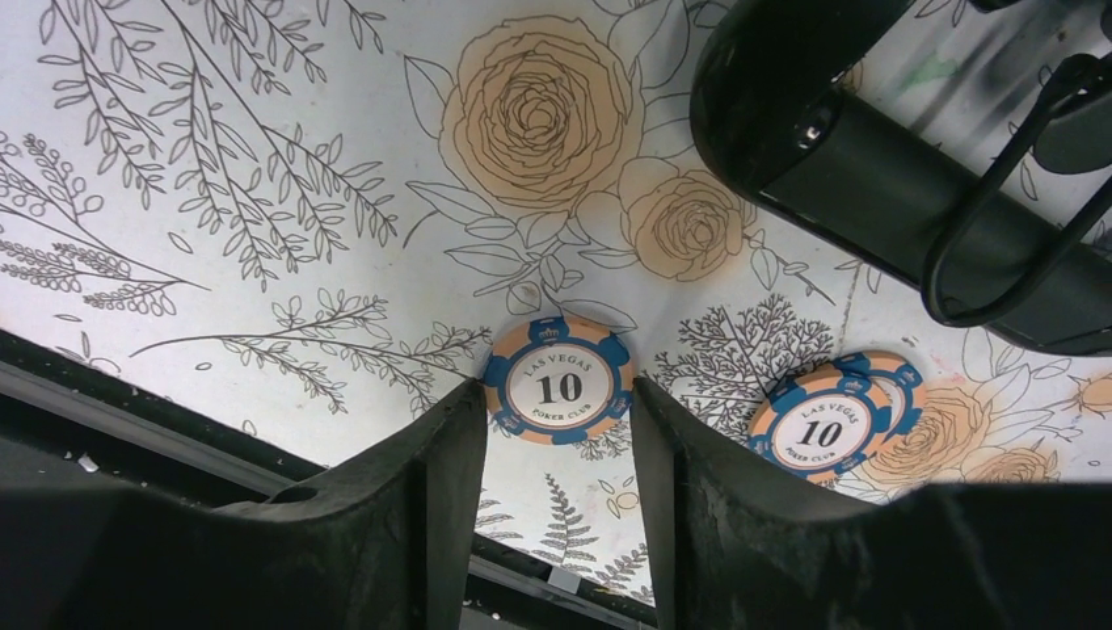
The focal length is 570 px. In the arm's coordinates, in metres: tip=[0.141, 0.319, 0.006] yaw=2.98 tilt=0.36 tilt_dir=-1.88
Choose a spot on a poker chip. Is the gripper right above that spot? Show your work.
Poker chip: at (557, 377)
Where the gripper would land: (558, 391)
Gap right in the image ≈ 0.000 m
Gap up in the image ≈ 0.005 m
Image right, in the arm's axes = (cos(yaw), sin(yaw)) = (cos(2.98), sin(2.98)) = (-0.987, 0.161)
Image up, in the arm's axes = (-sin(yaw), cos(yaw)) = (-0.161, -0.987)
Move = gap right · image right + gap up · image up = 0.000 · (-0.987, 0.161) + 0.005 · (-0.161, -0.987) = (-0.001, -0.005) m
New position = tip + move = (0.141, 0.319) + (-0.001, -0.005) = (0.140, 0.314) m
Distance to move = √((-0.001)² + (-0.005)²) = 0.005 m
Lined up (within 0.02 m)? 0.005 < 0.02, so yes
